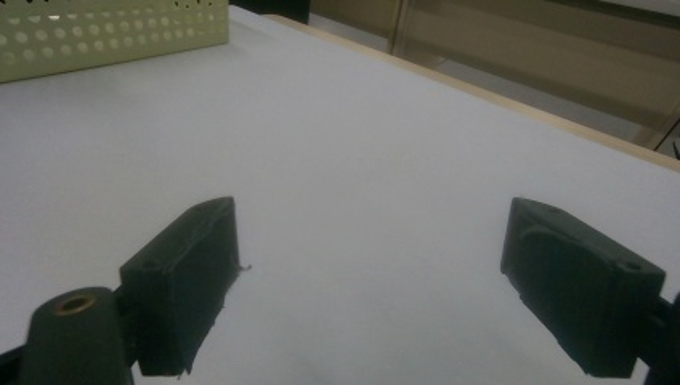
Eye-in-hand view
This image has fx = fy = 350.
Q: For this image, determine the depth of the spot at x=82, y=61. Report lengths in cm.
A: Maybe 35.9 centimetres.
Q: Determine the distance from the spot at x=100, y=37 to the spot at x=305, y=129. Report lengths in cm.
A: Looks like 24.5 centimetres.
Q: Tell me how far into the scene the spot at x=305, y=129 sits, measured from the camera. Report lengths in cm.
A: Somewhere near 31.9 centimetres.
